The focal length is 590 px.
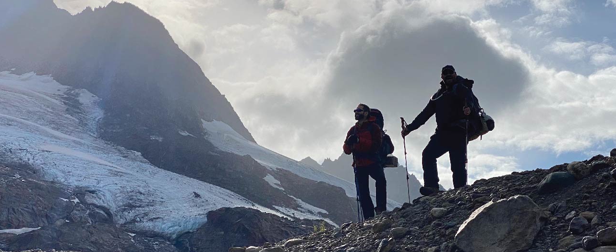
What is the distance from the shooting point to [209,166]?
72468mm

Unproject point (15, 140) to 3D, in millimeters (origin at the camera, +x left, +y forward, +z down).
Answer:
(25167, 51922, 1250)

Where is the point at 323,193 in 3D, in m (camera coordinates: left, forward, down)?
(-1.92, 72.73, 8.26)

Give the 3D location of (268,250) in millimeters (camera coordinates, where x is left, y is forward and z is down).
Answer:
(590, 8836, 1857)

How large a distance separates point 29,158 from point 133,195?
9.38 meters

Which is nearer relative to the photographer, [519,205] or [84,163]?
[519,205]

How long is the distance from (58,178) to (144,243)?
40.8ft

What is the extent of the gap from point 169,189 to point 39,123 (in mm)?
20479

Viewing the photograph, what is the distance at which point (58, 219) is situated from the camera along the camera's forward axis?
4112 centimetres

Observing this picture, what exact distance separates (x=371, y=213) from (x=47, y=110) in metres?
66.4

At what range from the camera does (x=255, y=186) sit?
67953 millimetres

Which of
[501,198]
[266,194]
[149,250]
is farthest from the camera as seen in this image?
[266,194]

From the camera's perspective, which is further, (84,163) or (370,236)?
(84,163)

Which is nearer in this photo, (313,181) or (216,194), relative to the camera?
(216,194)

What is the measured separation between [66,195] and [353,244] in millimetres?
40732

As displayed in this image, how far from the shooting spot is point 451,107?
30.0ft

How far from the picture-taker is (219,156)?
75673mm

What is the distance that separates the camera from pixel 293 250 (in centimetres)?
882

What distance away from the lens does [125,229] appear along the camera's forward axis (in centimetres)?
4152

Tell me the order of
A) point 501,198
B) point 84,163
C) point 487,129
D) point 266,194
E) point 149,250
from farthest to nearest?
1. point 266,194
2. point 84,163
3. point 149,250
4. point 487,129
5. point 501,198

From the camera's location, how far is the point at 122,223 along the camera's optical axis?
43.0 meters

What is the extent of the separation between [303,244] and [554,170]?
3870mm

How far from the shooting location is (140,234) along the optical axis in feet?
135
